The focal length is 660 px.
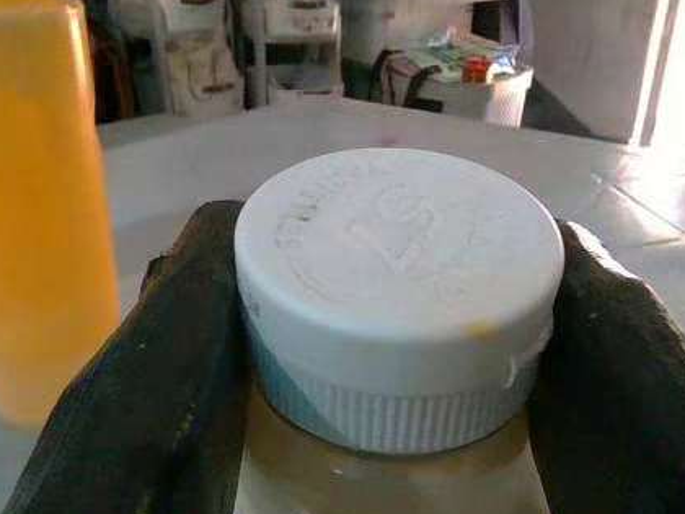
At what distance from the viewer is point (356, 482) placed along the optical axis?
7.4cm

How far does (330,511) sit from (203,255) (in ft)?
0.11

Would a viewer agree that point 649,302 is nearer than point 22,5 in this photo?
Yes

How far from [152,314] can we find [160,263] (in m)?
0.01

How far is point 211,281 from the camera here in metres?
0.07

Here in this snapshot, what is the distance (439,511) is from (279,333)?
28 millimetres

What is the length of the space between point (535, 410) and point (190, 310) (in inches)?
1.69

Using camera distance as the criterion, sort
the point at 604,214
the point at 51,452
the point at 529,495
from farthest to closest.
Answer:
1. the point at 604,214
2. the point at 529,495
3. the point at 51,452

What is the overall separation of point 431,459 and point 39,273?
0.19 metres

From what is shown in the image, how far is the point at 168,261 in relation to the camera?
7.6 cm

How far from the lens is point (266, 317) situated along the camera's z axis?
68mm

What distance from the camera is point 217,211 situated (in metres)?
0.08

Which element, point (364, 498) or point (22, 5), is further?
point (22, 5)

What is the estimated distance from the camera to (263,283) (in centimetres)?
6.8

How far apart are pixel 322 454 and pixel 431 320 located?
0.072ft

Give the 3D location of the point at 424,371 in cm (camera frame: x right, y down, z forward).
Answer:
(0.8, 1.1, 6.3)

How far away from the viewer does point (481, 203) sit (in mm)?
81

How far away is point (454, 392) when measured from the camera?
0.07m

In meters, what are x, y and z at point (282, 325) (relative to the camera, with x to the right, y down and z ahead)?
(-0.006, 0.007, 0.066)

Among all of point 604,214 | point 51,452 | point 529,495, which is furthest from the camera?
point 604,214

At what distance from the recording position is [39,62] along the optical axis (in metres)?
0.20

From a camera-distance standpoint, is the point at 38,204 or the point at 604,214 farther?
the point at 604,214

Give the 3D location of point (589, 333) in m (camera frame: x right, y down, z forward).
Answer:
(0.025, 0.008, 0.069)
